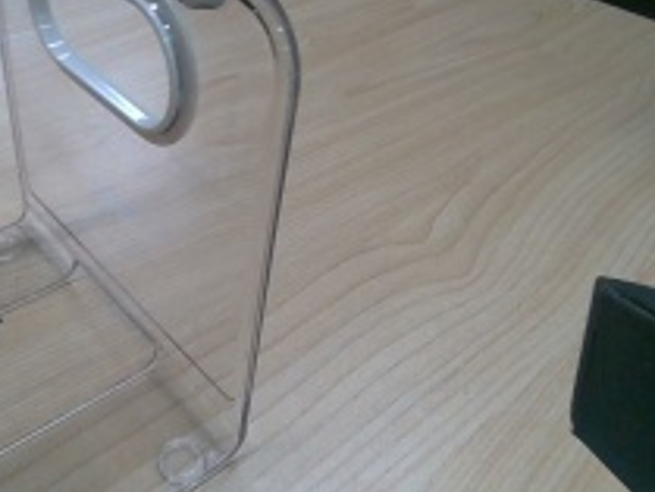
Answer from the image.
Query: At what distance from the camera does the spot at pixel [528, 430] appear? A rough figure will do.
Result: 24 centimeters
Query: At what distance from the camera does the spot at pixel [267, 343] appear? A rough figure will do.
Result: 25 centimeters
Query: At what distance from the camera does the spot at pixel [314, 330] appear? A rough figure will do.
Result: 26 centimeters
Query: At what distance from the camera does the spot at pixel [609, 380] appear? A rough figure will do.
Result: 9 centimeters
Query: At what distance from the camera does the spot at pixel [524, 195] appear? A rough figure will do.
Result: 36 centimeters
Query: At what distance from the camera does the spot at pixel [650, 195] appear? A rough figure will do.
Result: 37 centimeters
